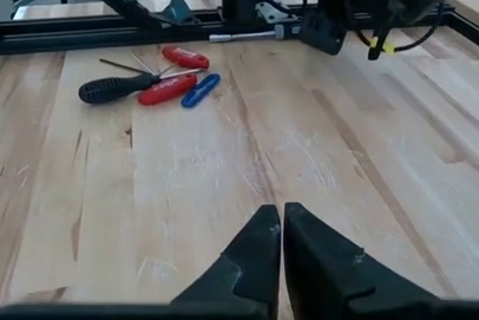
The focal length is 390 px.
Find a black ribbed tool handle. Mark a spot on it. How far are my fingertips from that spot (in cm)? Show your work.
Where the fingertips would meet: pixel (281, 220), depth ≈ 10.9 cm
Black ribbed tool handle: pixel (102, 91), depth ≈ 43.2 cm
Forward = object depth - fingertip depth = 43.2 - 10.9 = 32.3 cm
Right of the fingertips ≈ -17.0 cm
Down from the fingertips ≈ -9.0 cm
Distance = √(forward² + right² + down²) = √(32.3² + (-17.0)² + (-9.0)²) = 37.6 cm
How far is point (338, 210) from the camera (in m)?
0.337
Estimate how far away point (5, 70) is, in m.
0.497
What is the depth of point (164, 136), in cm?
40.6
